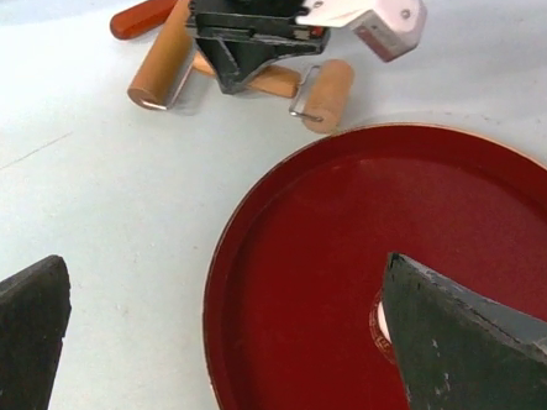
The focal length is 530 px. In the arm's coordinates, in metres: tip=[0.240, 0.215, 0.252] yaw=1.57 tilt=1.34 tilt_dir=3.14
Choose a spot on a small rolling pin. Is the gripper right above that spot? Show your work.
Small rolling pin: at (154, 85)
Where the gripper would land: (229, 383)
Error right in the image ~ -0.061 m
Error up in the image ~ 0.235 m
Image right, in the arm's axes = (cos(yaw), sin(yaw)) = (cos(1.57), sin(1.57)) = (0.001, 1.000)
Image up, in the arm's axes = (-sin(yaw), cos(yaw)) = (-1.000, 0.001)
Move = error right * image right + error up * image up = -0.061 * (0.001, 1.000) + 0.235 * (-1.000, 0.001) = (-0.235, -0.061) m
Goal = tip + move = (0.240, 0.215) + (-0.235, -0.061) = (0.005, 0.154) m
Length of the move = sqrt((-0.235)**2 + (-0.061)**2) = 0.243 m
Lined up (within 0.02 m)? 0.243 >= 0.02, so no
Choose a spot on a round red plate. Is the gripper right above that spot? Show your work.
Round red plate: at (424, 192)
Where the gripper would land: (229, 383)
Error right in the image ~ 0.153 m
Error up in the image ~ 0.143 m
Image right, in the arm's axes = (cos(yaw), sin(yaw)) = (cos(1.57), sin(1.57)) = (0.001, 1.000)
Image up, in the arm's axes = (-sin(yaw), cos(yaw)) = (-1.000, 0.001)
Move = error right * image right + error up * image up = 0.153 * (0.001, 1.000) + 0.143 * (-1.000, 0.001) = (-0.143, 0.153) m
Goal = tip + move = (0.240, 0.215) + (-0.143, 0.153) = (0.097, 0.368) m
Length of the move = sqrt((-0.143)**2 + 0.153**2) = 0.209 m
Lined up (within 0.02 m)? 0.209 >= 0.02, so no
